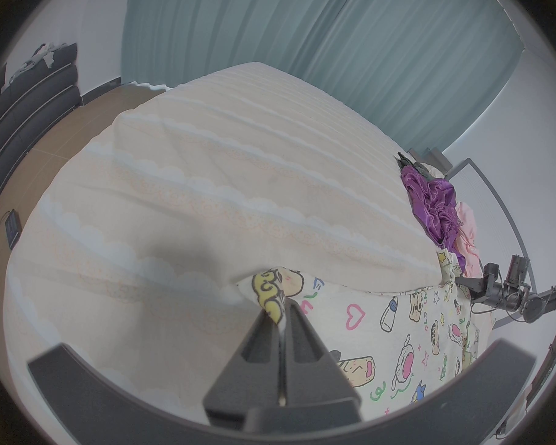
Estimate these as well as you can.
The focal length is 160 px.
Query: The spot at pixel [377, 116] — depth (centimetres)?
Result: ~103.8 cm.
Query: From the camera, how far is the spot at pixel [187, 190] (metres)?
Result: ~0.120 m.
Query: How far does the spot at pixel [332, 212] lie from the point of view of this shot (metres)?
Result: ~0.174 m.
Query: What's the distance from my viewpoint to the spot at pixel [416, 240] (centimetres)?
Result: ~23.8 cm.
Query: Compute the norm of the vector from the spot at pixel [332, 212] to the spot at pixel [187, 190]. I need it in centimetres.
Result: ~14.8 cm.
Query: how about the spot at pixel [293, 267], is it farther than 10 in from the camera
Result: No.
